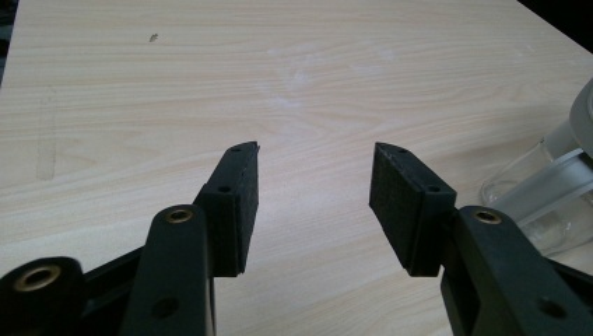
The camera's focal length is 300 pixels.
- how far away is the surface at <455, 20> from the surface at <28, 86>
Report lengths in cm.
- Approx. 55.1cm.
- Compute the depth difference, the surface at <476, 48> minus the surface at <28, 86>. Report lengths in cm.
- Approx. 20.7cm.
- What's the depth of the surface at <339, 25> in this frame in cm?
- Approx. 38.7cm.
- Distance of the surface at <371, 238> from the lens in cm?
- Approx. 21.6cm.
